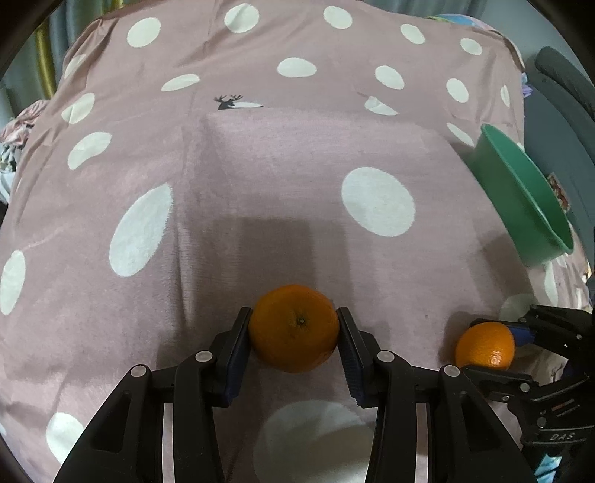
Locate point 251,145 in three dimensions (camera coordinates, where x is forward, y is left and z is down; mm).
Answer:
(181, 38, -94)

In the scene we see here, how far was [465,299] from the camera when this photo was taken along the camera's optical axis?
150 millimetres

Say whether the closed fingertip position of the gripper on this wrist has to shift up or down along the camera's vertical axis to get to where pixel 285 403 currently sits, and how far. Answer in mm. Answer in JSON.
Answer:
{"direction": "down", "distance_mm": 49}

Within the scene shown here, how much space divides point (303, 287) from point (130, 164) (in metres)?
0.195

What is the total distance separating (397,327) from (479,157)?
0.733 feet

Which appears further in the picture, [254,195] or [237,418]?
[254,195]

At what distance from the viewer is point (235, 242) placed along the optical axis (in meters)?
0.148

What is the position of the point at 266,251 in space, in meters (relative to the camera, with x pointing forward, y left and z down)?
(0.151, 0.019, -0.002)

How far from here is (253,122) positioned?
183mm

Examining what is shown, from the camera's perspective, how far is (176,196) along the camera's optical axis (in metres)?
0.127

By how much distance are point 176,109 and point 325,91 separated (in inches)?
8.58

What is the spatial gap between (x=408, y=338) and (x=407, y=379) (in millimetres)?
82

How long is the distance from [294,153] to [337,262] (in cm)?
10.4

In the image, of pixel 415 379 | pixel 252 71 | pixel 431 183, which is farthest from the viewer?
pixel 252 71

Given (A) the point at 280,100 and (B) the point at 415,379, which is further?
(A) the point at 280,100

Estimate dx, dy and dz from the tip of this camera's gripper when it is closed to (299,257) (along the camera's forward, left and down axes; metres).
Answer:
(0.022, -0.003, -0.032)

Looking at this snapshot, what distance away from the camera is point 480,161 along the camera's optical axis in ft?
0.602

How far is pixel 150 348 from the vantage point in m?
0.088

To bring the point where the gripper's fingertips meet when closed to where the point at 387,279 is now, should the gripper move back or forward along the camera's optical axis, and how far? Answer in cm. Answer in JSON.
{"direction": "forward", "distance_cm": 2.3}

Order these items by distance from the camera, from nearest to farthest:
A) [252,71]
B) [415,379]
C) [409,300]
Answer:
[415,379], [409,300], [252,71]

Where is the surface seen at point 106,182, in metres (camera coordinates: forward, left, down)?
(0.153, 0.178, -0.067)

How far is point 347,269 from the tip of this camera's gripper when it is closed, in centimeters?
4.9

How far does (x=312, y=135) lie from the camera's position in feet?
0.638

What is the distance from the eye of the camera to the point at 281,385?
0.114 metres

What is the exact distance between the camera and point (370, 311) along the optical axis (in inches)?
5.58

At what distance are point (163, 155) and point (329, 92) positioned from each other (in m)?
0.265
